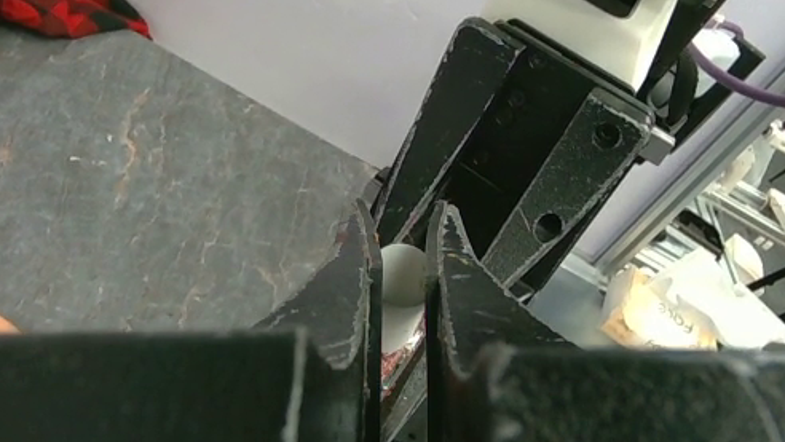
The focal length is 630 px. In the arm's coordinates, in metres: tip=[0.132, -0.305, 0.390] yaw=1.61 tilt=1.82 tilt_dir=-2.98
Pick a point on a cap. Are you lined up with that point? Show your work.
Cap: pixel (404, 275)
Going straight down, the gripper lands at: (402, 232)
Offset right in the image ≈ 0.000 m
Offset up in the image ≈ -0.013 m
Image right, in the arm's axes = (cos(yaw), sin(yaw)) = (cos(1.61), sin(1.61)) = (-0.039, 0.999)
Image up, in the arm's axes = (-sin(yaw), cos(yaw)) = (-0.999, -0.039)
Move = offset right × image right + offset up × image up = 0.000 × (-0.039, 0.999) + (-0.013) × (-0.999, -0.039) = (0.013, 0.001) m
Goal = tip + move = (0.132, -0.305) + (0.013, 0.001) = (0.145, -0.304) m
Distance to move = √(0.013² + 0.001²) = 0.013 m
Lined up (within 0.02 m)? 0.013 < 0.02, so yes
